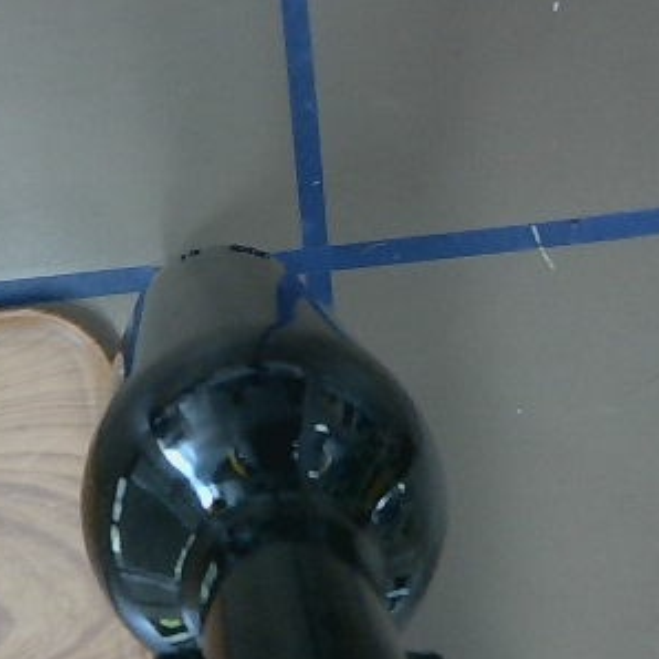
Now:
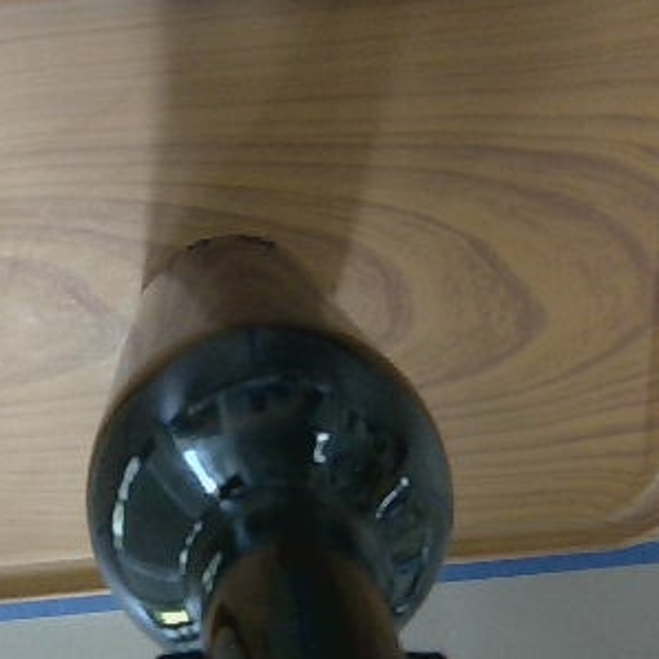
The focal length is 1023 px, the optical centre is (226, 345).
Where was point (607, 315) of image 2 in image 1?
[66, 615]
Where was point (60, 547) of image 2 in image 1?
out of view
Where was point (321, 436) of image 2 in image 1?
moved
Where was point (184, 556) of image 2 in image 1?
moved
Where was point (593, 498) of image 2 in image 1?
out of view
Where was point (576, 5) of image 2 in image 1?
out of view
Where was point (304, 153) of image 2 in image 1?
out of view
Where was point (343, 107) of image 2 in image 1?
out of view
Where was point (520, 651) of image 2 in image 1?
out of view
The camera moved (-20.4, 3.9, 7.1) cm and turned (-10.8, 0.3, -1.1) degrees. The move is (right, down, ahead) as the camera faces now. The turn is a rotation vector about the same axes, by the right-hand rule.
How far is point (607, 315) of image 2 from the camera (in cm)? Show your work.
Same point in image 1: (66, 615)
Lens distortion: small
Without the rotation = (66, 615) rotated by (10.8, -0.3, 1.1) degrees = (62, 413)
Disparity in x = 62 − 607 = -545 px
Pixels from centre = 62 − 226 = -164 px
Depth = (focal length × move right − pixels from centre × move ahead) / disparity = (1023 × (-20.4) − (-164) × 7.1) / (-545) = (-20869.2 − (-1164.4)) / (-545) = -19704.8 / (-545) = 36.2 cm
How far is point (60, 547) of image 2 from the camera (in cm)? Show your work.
Same point in image 1: out of view, so can't triangulate
Estimated depth ≈ 39.5 cm
